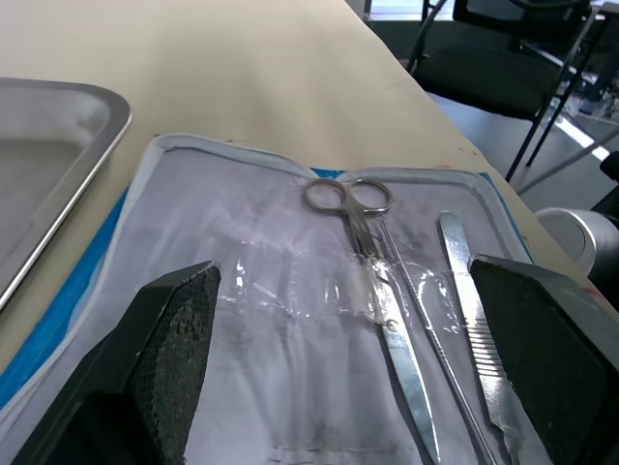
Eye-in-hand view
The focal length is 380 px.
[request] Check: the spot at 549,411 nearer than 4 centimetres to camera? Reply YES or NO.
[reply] NO.
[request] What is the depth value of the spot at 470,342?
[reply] The depth at the spot at 470,342 is 13.2 centimetres.
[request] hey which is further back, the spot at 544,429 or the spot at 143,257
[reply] Out of the spot at 544,429 and the spot at 143,257, the one further from the camera is the spot at 143,257.
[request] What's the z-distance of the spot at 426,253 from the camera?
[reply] The spot at 426,253 sits 16.2 centimetres from the camera.
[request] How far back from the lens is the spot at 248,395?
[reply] The camera sees the spot at 248,395 at a depth of 11.4 centimetres.
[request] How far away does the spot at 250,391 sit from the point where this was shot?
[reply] The z-distance from the camera to the spot at 250,391 is 11.5 centimetres.
